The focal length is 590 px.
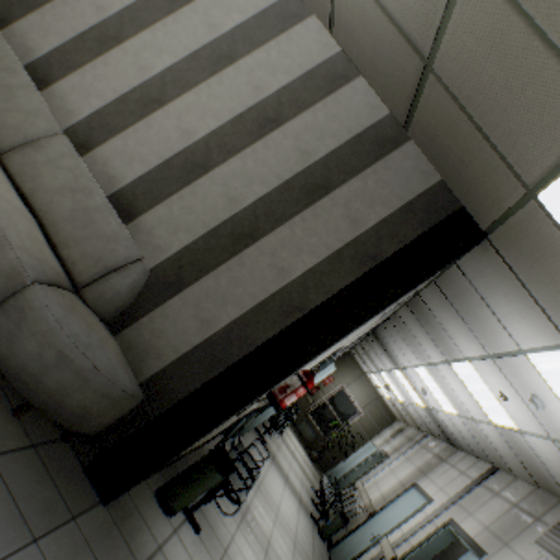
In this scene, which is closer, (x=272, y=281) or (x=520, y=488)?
(x=272, y=281)

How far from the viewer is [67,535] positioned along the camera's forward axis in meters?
3.53

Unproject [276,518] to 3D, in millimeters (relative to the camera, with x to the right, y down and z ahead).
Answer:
(-20, 3568, 9241)

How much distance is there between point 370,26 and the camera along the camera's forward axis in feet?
12.8

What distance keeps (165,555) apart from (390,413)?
17.9 metres

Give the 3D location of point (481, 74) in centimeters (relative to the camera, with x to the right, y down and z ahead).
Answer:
(109, -111, 306)

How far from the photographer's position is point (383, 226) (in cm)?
440

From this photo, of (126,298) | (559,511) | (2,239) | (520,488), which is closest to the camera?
(2,239)

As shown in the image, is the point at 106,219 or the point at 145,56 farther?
the point at 145,56

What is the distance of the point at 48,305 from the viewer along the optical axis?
3.65 meters

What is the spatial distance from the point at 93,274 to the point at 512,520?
6217mm

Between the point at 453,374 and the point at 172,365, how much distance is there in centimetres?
514

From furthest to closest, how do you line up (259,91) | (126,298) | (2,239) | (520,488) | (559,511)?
(520,488) > (559,511) > (259,91) > (126,298) > (2,239)

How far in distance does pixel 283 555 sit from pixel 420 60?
22.6ft

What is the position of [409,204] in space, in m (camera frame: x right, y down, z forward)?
(0.99, -0.59, 4.41)

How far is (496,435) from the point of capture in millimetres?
8213

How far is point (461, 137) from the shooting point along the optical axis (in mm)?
3713

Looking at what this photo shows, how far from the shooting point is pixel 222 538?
20.2 feet

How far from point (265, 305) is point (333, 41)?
221cm

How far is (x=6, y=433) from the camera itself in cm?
359

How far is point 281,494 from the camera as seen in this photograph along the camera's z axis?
11.0 m

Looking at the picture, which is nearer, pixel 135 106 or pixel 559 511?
pixel 135 106

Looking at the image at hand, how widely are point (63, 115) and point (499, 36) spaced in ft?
11.1
